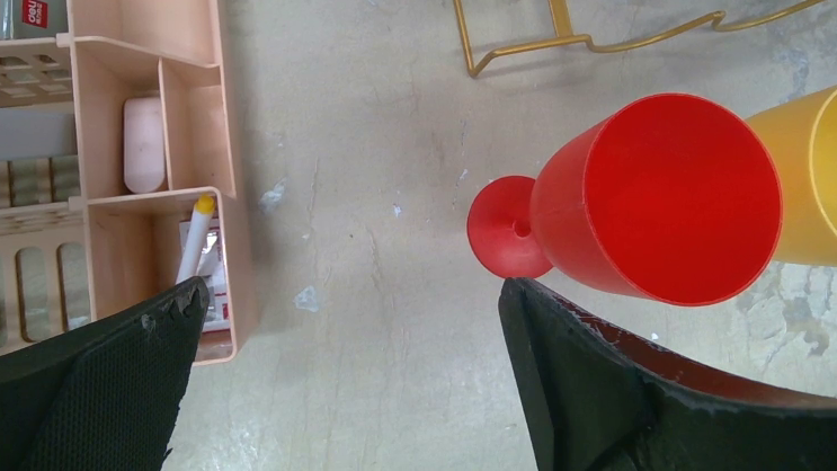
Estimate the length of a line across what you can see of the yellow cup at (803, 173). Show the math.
Actual size ≈ 7.3 cm
Opposite edges: (803, 97), (803, 263)
Apparent size = 263 - 97 = 166 px
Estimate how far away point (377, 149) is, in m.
0.337
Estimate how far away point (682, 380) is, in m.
0.074
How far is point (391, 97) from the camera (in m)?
0.341
